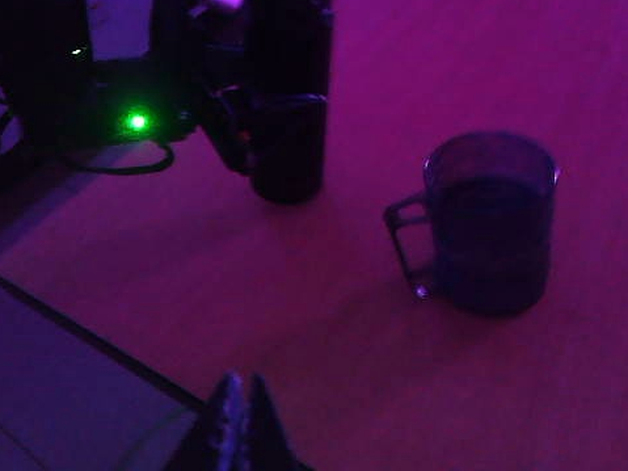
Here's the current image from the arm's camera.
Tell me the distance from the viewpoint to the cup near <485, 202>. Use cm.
The camera is 36.0 cm from the cup near <485, 202>.
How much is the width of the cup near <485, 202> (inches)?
It measures about 3.9 in.
